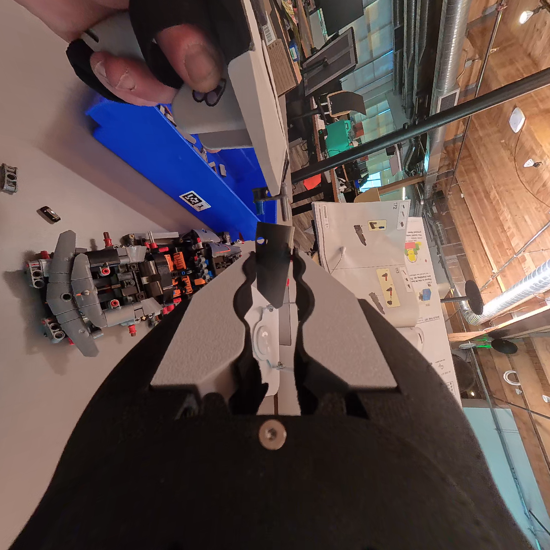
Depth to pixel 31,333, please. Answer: 19.5 cm
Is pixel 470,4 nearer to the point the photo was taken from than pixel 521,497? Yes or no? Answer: Yes
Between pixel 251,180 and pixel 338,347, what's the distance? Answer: 52.2 cm
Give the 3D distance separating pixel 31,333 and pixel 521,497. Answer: 870.1 cm
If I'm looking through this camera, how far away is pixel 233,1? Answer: 9.9 cm
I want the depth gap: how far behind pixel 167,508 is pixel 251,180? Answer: 49.1 cm
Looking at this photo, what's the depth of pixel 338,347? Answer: 7.4 cm
